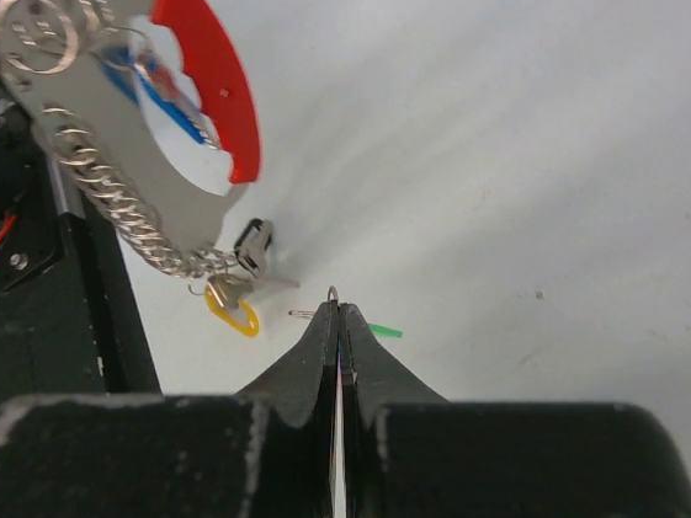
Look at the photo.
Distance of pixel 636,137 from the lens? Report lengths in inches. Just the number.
11.2
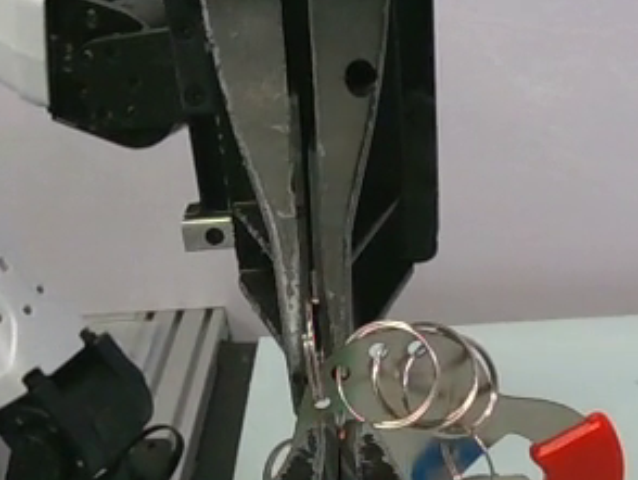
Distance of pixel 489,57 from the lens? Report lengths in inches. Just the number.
28.4
